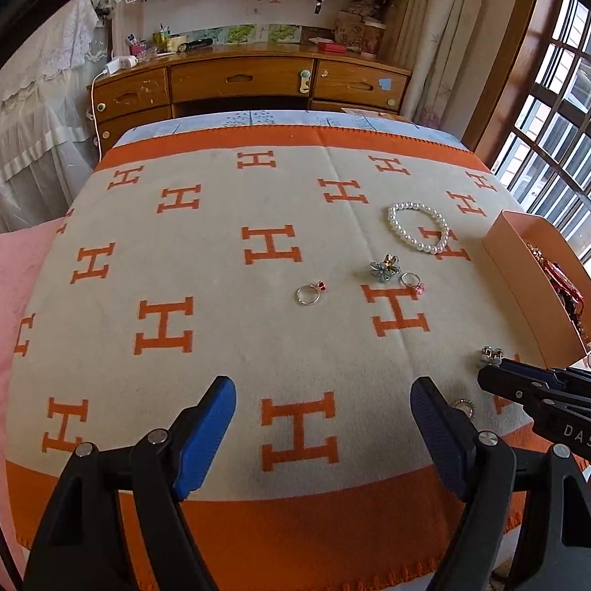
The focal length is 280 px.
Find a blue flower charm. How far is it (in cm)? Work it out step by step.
Pixel: (385, 269)
Edge pixels: (372, 274), (397, 262)
Span in pixels = sqrt((397 - 372)^2 + (274 - 262)^2) = 28 px
Real span ≈ 2.3 cm
Distance from the camera = focal length * real span / span in pixels = 280 * 2.3 / 28 = 23.0 cm
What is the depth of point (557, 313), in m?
0.188
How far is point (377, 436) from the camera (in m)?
0.159
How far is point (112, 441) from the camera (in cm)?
12.9
